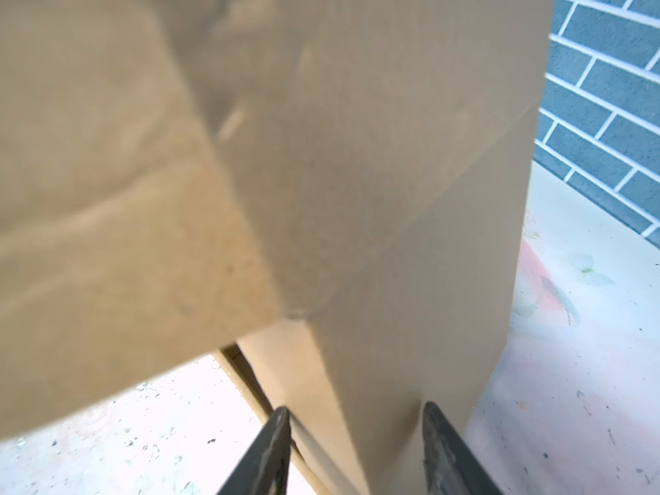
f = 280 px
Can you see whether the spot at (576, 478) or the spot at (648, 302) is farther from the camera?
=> In terms of distance to the camera, between the spot at (576, 478) and the spot at (648, 302) the larger belongs to the spot at (648, 302).
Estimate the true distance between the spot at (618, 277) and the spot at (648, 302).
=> Measured point to point, the spot at (618, 277) and the spot at (648, 302) are 3.4 cm apart.
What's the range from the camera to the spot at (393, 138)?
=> From the lens, the spot at (393, 138) is about 6.2 cm away.
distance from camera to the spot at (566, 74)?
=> The spot at (566, 74) lies at roughly 39.3 cm from the camera.
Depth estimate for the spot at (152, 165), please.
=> The image puts the spot at (152, 165) at a depth of 4.3 cm.
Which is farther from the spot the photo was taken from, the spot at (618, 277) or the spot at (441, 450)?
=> Ranking the spot at (618, 277) and the spot at (441, 450) by depth, the farther comes out as the spot at (618, 277).
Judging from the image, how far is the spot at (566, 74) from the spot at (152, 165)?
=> As the crow flies, the spot at (566, 74) to the spot at (152, 165) is 56.2 cm.
